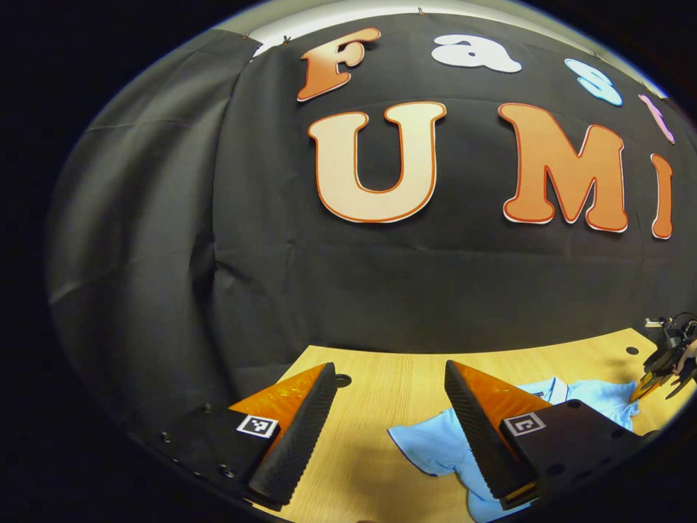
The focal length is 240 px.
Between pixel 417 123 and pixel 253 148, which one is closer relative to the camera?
pixel 417 123

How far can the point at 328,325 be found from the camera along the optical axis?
0.625 m

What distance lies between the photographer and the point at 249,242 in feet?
1.998

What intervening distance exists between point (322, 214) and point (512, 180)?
461 millimetres

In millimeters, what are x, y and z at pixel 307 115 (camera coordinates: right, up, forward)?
(-147, 494, 563)

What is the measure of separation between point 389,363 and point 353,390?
139 mm

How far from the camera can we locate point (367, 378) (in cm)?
49.1

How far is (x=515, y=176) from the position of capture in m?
0.359

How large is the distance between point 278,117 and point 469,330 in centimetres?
90.4

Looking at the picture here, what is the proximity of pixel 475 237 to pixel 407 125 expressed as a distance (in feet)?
1.095

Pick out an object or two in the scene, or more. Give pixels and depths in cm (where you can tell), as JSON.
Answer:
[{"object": "black cloth wall", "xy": [397, 290], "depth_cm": 54.6}, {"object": "shirt", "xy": [597, 396]}]

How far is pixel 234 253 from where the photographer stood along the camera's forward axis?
0.603m

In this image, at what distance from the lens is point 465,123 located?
0.376 meters

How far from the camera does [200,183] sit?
52.1 centimetres

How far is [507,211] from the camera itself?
390mm

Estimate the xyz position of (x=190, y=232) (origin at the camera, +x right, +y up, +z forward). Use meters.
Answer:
(-0.422, 0.085, 0.505)

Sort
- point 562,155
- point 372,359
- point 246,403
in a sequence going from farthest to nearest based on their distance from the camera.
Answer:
1. point 372,359
2. point 562,155
3. point 246,403

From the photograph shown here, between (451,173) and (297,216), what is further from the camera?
(297,216)
